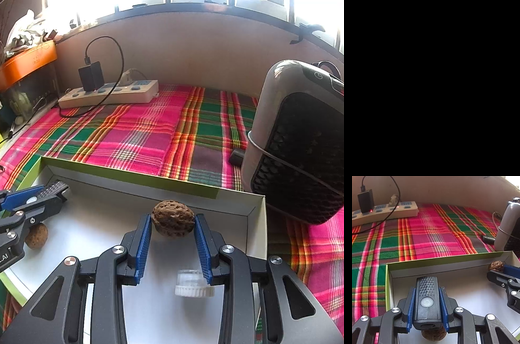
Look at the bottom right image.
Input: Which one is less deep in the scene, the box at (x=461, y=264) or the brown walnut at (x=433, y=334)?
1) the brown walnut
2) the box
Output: 1
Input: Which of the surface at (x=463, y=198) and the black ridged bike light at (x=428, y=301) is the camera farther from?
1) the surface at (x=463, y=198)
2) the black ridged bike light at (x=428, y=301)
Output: 1
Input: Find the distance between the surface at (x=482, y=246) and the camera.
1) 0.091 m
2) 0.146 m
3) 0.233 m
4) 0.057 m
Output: 3
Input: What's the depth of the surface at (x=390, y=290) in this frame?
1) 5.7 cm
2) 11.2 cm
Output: 2
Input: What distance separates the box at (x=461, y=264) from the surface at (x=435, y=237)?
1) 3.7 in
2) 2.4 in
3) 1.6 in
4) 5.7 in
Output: 1
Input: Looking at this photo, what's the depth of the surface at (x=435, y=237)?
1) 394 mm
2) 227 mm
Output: 2
